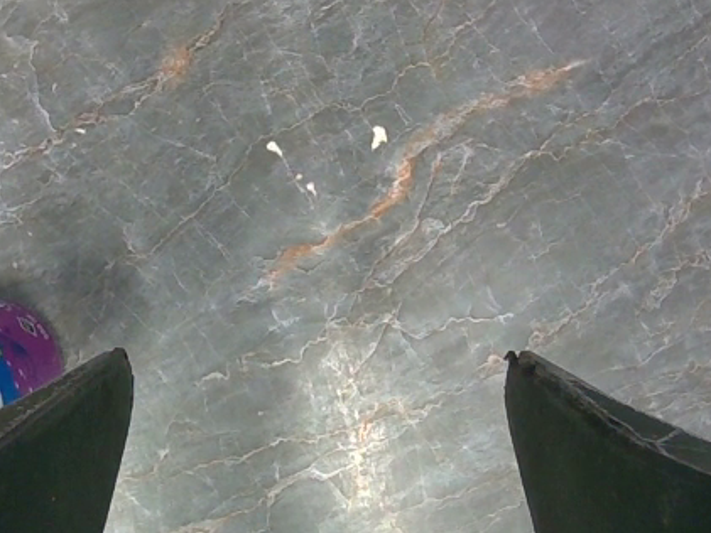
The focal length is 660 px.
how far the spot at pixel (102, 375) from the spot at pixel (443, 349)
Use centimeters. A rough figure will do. 21 cm
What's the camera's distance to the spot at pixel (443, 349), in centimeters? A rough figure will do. 31 cm
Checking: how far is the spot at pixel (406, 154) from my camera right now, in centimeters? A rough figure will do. 31 cm
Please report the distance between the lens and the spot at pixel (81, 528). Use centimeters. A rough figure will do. 12 cm
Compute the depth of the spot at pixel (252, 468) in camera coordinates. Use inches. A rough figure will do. 12 in
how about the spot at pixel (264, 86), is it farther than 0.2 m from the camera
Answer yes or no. Yes
